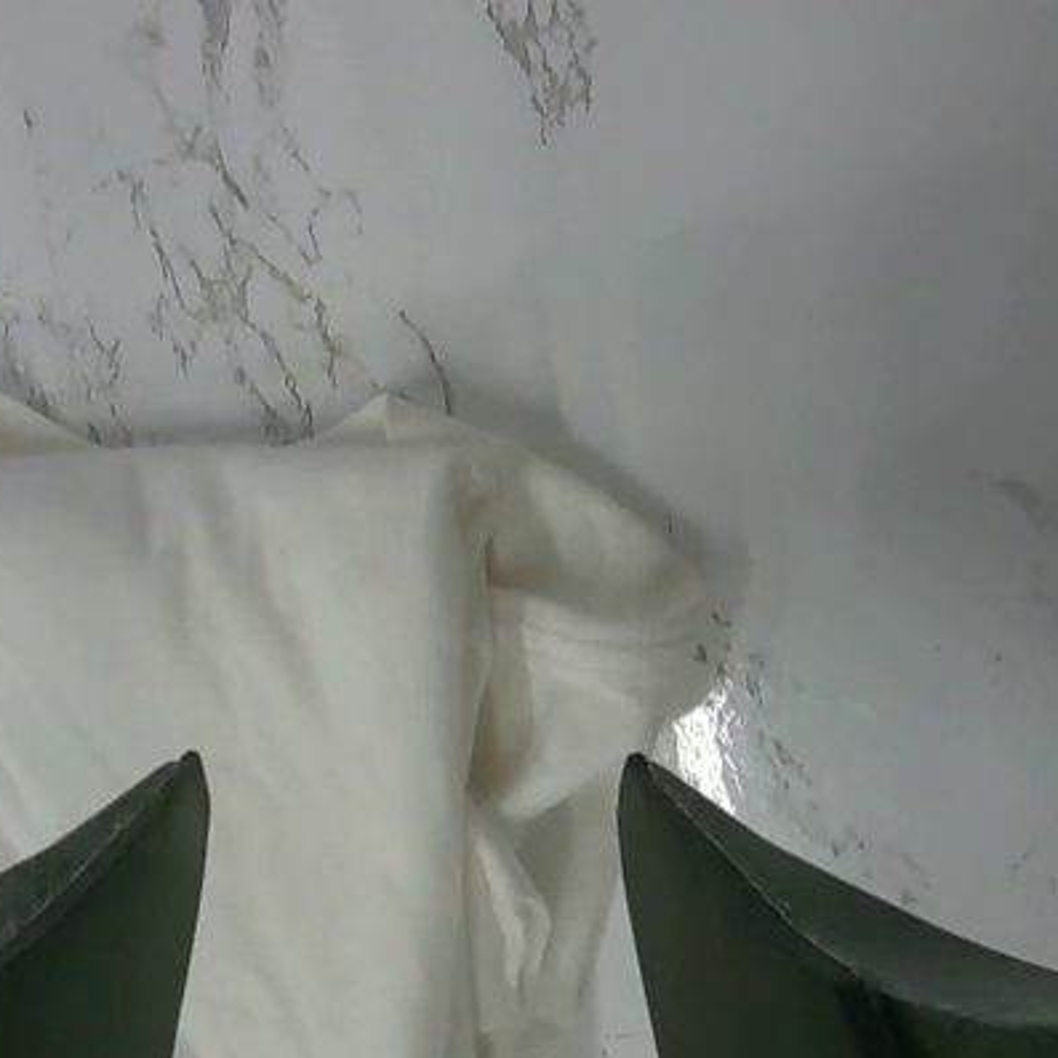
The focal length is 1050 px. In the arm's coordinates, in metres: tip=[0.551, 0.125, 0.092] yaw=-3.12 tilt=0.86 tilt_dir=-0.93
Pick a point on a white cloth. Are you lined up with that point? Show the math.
White cloth: at (414, 646)
Going straight down, the gripper lands at: (615, 684)
Offset right in the image ≈ -0.031 m
Offset up in the image ≈ 0.010 m
Image right, in the arm's axes = (cos(yaw), sin(yaw)) = (cos(-3.12), sin(-3.12)) = (-1.000, -0.022)
Image up, in the arm's axes = (-sin(yaw), cos(yaw)) = (0.022, -1.000)
Move = offset right × image right + offset up × image up = -0.031 × (-1.000, -0.022) + 0.010 × (0.022, -1.000) = (0.031, -0.009) m
Target = tip + move = (0.551, 0.125) + (0.031, -0.009) = (0.582, 0.116) m
Length of the move = √(0.031² + (-0.009)²) = 0.032 m
Lined up (within 0.02 m)? 0.032 ≥ 0.02, so no
